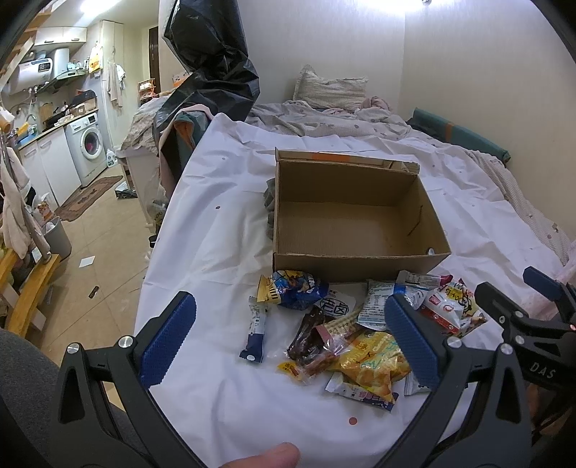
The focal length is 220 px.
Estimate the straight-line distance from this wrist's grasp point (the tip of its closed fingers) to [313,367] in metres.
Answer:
0.154

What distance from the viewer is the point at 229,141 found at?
638 millimetres

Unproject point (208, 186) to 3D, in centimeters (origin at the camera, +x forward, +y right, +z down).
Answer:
(48.6, -18.8, -10.3)

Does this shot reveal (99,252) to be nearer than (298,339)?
No

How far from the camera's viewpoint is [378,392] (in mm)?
182

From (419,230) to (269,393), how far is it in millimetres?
373

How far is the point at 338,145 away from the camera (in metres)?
0.896

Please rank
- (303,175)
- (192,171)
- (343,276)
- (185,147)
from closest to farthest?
(343,276), (303,175), (192,171), (185,147)

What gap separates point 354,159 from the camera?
0.540 m

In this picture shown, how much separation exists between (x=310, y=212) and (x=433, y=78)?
1.722 metres

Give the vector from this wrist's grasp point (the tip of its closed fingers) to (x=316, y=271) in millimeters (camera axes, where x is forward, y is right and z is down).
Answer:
(175, 37, 22)

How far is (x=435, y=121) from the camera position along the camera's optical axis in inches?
45.97

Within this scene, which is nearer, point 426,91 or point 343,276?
point 343,276

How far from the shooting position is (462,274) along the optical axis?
34.0cm

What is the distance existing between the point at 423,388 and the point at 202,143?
2.317ft

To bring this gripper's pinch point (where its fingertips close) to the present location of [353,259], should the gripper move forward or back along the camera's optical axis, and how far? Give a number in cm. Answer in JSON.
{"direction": "forward", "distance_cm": 14.7}

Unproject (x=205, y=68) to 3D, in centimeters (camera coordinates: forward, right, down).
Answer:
(80.4, -41.0, -78.8)

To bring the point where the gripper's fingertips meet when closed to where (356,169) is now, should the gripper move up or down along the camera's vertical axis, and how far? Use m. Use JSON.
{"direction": "up", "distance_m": 0.146}

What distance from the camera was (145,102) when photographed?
253.0 cm

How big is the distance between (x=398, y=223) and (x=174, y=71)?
1.691m

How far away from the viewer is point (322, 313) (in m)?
0.297

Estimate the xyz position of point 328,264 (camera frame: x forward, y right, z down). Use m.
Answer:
(0.289, 0.052, 0.044)

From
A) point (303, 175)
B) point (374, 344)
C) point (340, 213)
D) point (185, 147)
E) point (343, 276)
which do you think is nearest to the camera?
point (374, 344)

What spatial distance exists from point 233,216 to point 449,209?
1.830 ft

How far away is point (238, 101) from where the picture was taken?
733 mm

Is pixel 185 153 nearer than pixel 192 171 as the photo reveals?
No

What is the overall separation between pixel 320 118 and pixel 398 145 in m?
0.447
